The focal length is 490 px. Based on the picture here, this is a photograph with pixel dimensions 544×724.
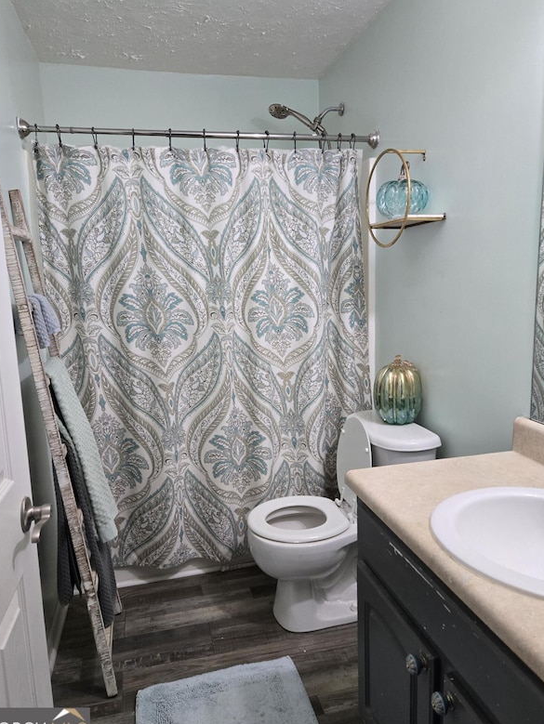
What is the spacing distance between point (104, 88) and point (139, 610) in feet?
7.99

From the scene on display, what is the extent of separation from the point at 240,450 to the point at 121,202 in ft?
3.91

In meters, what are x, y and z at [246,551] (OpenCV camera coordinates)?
(-0.12, 0.91, 2.37)

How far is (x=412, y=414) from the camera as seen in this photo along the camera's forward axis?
1.87m

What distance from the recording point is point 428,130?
1.72 m

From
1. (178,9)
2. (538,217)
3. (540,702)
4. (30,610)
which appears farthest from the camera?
(178,9)

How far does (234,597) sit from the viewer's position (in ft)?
7.13

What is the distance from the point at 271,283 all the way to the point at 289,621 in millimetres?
1377

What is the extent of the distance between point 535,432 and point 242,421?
125cm

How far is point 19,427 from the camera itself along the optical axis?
3.46 ft

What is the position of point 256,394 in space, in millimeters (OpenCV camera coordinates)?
(-71, 146, 2216)

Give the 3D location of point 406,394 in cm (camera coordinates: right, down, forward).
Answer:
(50, 12, 184)

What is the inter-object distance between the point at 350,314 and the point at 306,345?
247 millimetres

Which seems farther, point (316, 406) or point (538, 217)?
point (316, 406)

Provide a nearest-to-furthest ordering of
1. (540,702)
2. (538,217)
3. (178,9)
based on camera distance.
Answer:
(540,702) < (538,217) < (178,9)

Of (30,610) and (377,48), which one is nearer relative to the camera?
(30,610)

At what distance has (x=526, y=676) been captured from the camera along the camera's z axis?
28.0 inches

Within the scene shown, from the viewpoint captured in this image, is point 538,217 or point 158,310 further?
point 158,310

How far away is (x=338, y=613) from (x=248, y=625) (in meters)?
0.36

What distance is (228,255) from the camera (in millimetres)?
2108

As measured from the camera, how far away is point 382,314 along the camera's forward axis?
2196 millimetres

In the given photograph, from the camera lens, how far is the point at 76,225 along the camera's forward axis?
6.41ft

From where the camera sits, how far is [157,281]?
2052mm
